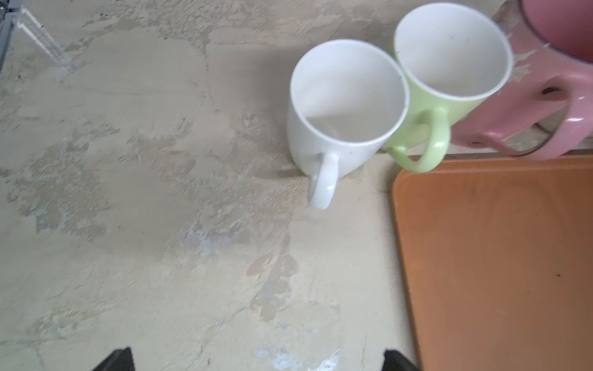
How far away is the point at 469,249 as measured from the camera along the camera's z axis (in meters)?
0.272

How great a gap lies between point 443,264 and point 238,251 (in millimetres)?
188

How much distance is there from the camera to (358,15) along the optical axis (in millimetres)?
355

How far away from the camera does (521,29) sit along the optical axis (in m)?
0.207

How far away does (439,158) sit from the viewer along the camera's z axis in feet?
0.675

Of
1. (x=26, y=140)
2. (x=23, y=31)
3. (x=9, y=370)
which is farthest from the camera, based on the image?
(x=23, y=31)

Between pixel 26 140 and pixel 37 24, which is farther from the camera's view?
pixel 37 24

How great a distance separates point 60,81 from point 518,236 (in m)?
0.512

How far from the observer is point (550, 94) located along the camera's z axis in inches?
8.58

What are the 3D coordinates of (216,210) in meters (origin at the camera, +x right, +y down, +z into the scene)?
(-0.082, 0.023, 0.257)

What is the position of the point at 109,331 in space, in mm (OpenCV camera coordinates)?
(-165, 121, 212)

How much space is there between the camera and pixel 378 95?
0.227 meters

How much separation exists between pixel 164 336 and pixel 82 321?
0.076 m

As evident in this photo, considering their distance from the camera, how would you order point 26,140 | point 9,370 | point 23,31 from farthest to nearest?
1. point 23,31
2. point 26,140
3. point 9,370

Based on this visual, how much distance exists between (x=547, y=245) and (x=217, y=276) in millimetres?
305

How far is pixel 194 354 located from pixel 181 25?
0.349 m

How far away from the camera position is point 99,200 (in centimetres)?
24.5

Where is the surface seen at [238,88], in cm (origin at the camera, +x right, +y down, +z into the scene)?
(-6.9, -10.5, 30.3)

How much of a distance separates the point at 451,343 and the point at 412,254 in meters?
0.071

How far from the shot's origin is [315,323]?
0.238 meters

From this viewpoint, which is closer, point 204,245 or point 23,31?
point 204,245

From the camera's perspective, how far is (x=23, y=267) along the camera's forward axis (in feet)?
0.712

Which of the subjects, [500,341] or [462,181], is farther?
[462,181]
